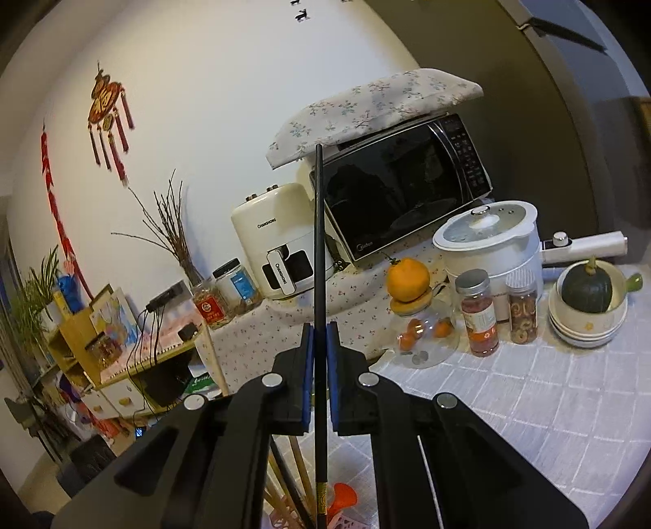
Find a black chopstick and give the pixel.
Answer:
[317, 243]

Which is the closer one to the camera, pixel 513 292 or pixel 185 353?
pixel 513 292

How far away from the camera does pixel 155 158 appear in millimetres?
824

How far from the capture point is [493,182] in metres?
0.70

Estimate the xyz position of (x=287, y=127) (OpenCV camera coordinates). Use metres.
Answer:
(-0.074, -0.317, 0.491)

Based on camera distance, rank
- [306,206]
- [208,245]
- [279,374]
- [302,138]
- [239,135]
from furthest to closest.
[208,245] > [239,135] > [306,206] > [302,138] > [279,374]

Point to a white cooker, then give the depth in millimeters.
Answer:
(488, 240), 339 millimeters

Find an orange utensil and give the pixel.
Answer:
[341, 498]

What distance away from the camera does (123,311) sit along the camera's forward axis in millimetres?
954

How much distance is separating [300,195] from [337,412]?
2.164 ft

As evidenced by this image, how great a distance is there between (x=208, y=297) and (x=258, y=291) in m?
0.16

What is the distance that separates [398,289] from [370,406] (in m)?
0.35

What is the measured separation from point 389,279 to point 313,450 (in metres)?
0.33

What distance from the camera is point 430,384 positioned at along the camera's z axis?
0.37 m

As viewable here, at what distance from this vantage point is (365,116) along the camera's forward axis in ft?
1.62

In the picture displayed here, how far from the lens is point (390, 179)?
1.811ft

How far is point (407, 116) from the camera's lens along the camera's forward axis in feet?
1.63

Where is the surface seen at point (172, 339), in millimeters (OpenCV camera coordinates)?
(-547, 258, 780)

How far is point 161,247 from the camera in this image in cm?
91.8

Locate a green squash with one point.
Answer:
[586, 289]

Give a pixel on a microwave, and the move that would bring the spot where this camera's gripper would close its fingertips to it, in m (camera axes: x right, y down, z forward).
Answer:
[407,191], offset (0.206, -0.225, 0.431)

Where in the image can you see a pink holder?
(346, 523)

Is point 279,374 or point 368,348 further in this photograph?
point 368,348
